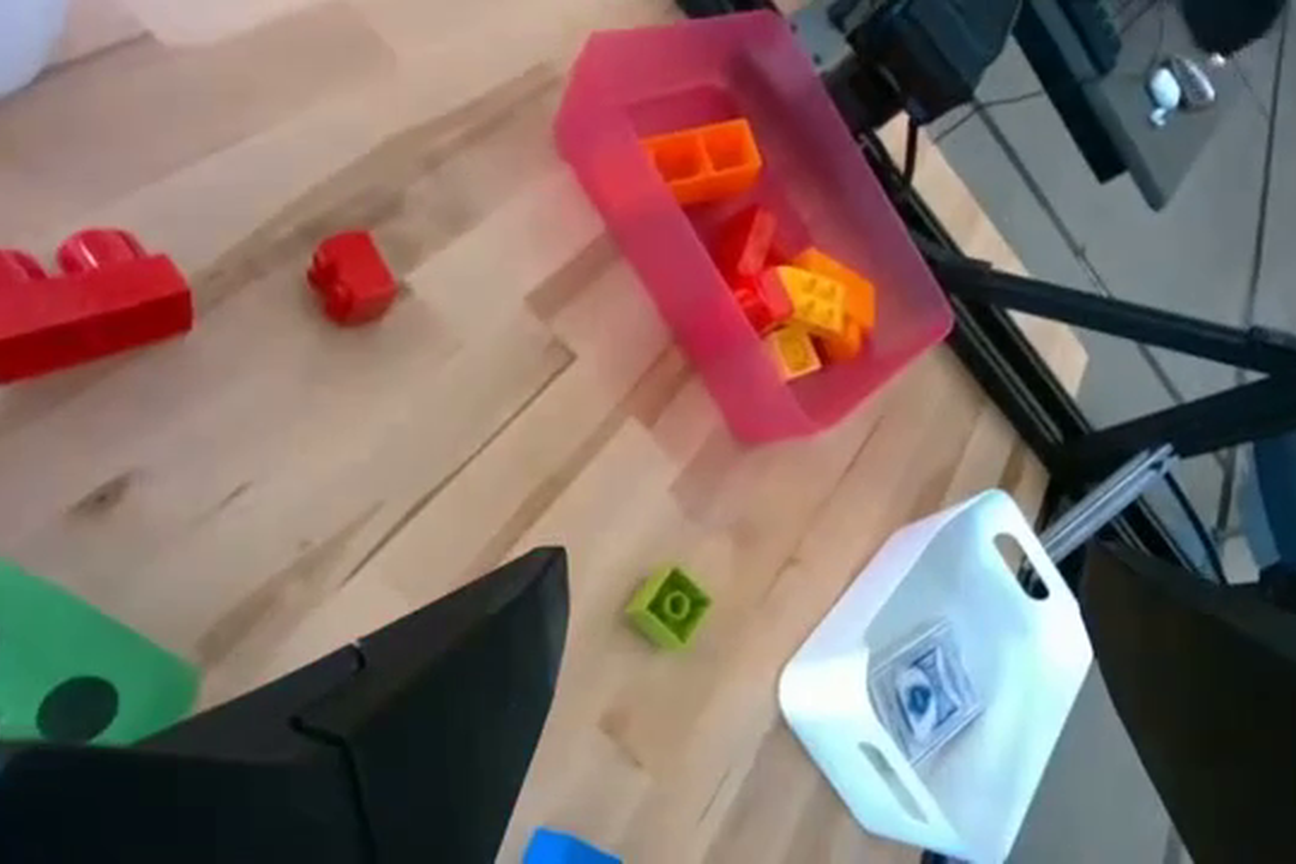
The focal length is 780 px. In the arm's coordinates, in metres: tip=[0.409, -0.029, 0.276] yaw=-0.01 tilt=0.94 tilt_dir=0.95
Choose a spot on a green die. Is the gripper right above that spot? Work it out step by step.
Green die: at (61, 682)
Going straight down, the gripper lands at: (360, 688)
Offset right in the image ≈ -0.092 m
Offset up in the image ≈ -0.007 m
Image right, in the arm's axes = (cos(yaw), sin(yaw)) = (cos(-0.01), sin(-0.01)) = (1.000, -0.010)
Image up, in the arm's axes = (-sin(yaw), cos(yaw)) = (0.010, 1.000)
Move = offset right × image right + offset up × image up = -0.092 × (1.000, -0.010) + (-0.007) × (0.010, 1.000) = (-0.092, -0.006) m
Target = tip + move = (0.409, -0.029) + (-0.092, -0.006) = (0.317, -0.035) m
Length of the move = √((-0.092)² + (-0.006)²) = 0.092 m
Lined up (within 0.02 m)? 0.092 ≥ 0.02, so no
